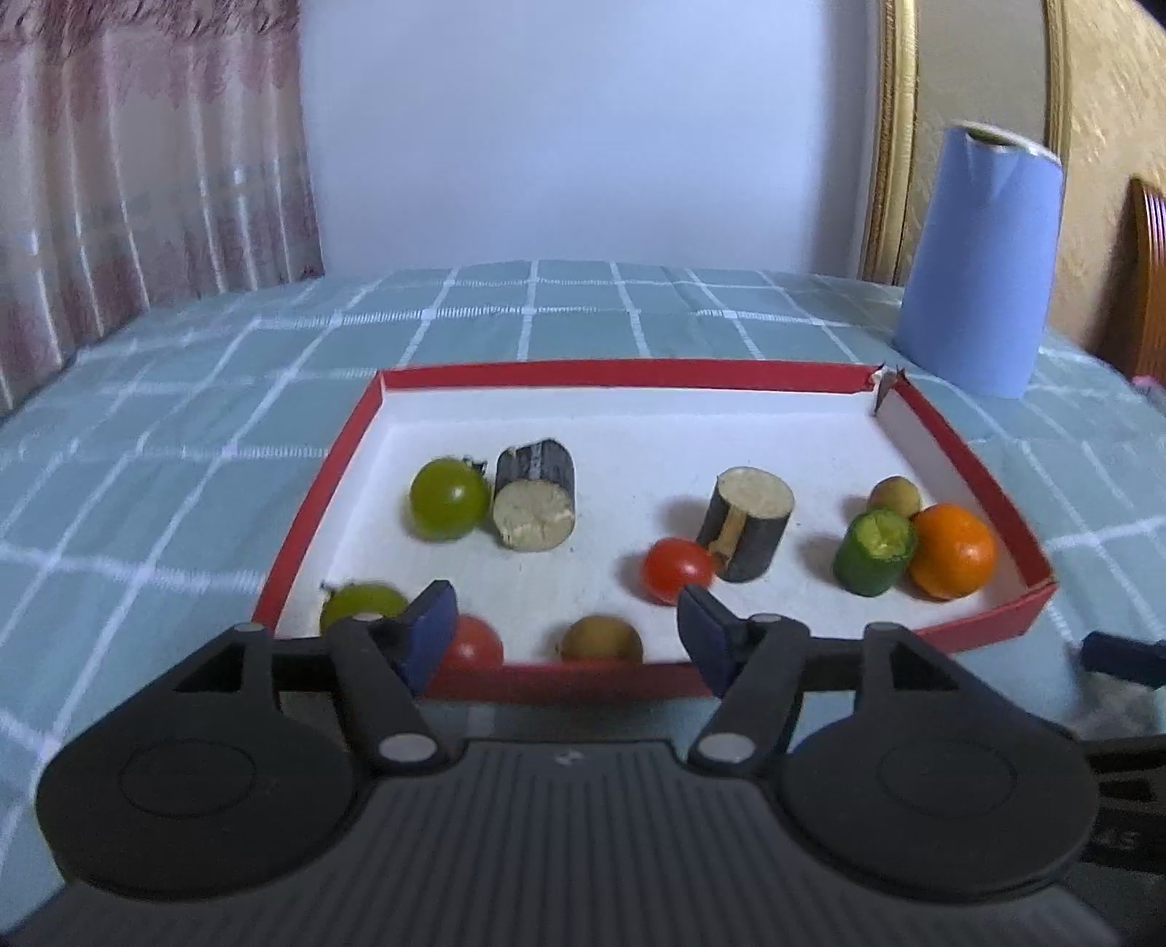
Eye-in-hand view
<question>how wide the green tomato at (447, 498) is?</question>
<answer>0.033 m</answer>
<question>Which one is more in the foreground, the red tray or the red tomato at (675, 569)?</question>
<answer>the red tomato</answer>
